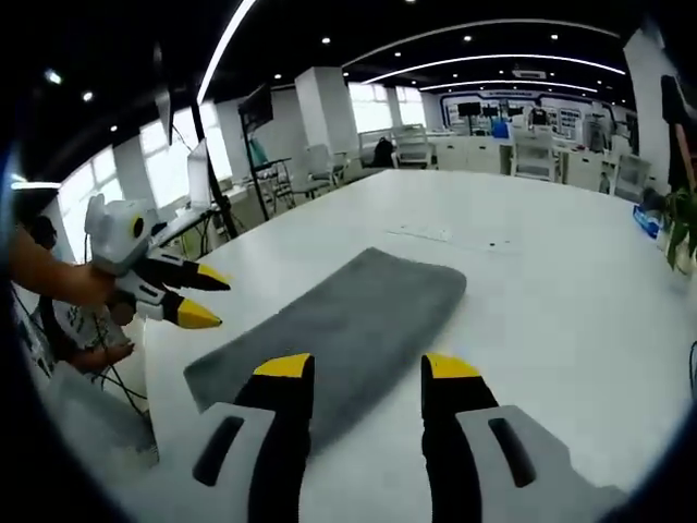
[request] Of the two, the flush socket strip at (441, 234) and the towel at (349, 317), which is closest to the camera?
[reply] towel
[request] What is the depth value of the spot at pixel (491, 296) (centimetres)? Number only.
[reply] 26.7
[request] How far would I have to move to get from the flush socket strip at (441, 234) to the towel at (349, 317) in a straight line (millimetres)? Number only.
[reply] 264
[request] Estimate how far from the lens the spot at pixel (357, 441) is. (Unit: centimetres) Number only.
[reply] 15.0
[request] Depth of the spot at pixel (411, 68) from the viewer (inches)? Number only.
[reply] 162.0
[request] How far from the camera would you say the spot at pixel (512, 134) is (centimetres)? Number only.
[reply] 194.6
